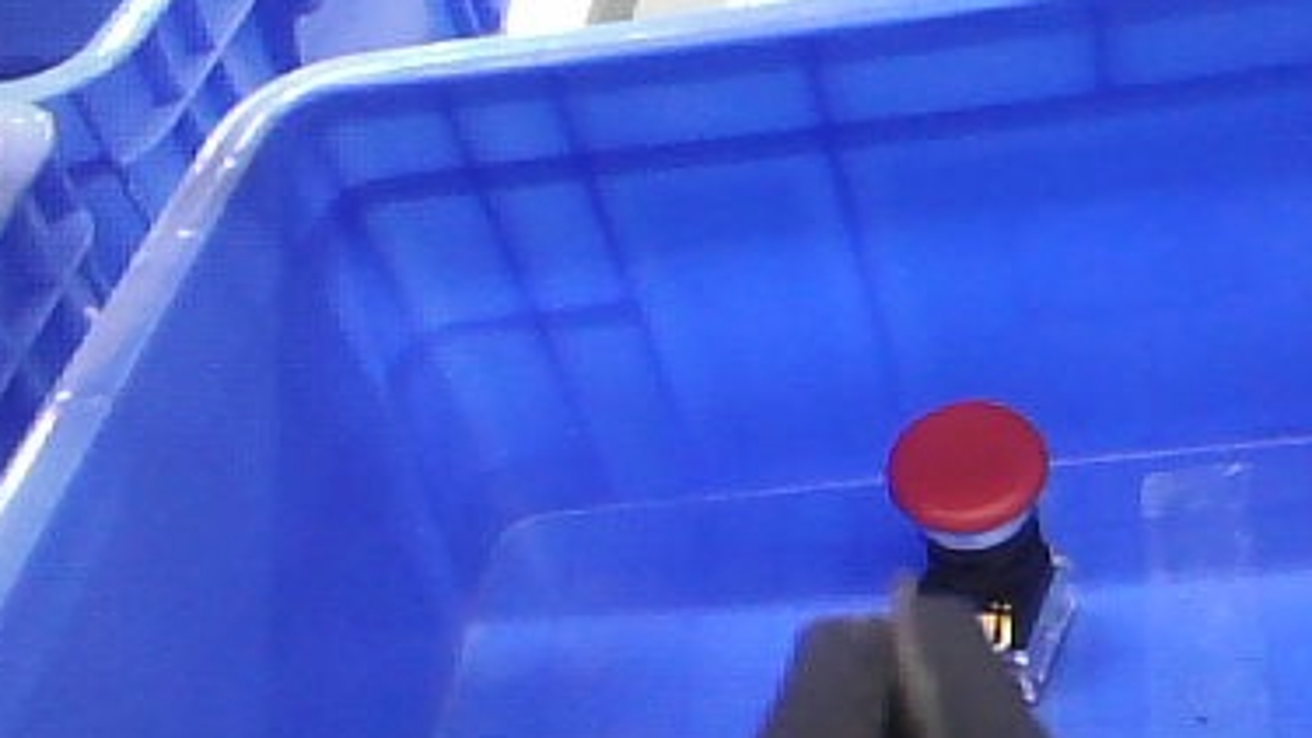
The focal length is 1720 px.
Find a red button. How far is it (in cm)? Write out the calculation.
Pixel: (967, 466)
Edge pixels: (890, 466), (1047, 466)
Size in the image = 1047 - 890 = 157 px
True size ≈ 3.7 cm
Depth = focal length * true size / size in the image = 1720 * 3.7 / 157 = 40.5 cm
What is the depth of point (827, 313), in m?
0.467
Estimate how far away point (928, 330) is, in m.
0.469
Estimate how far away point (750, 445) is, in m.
0.502
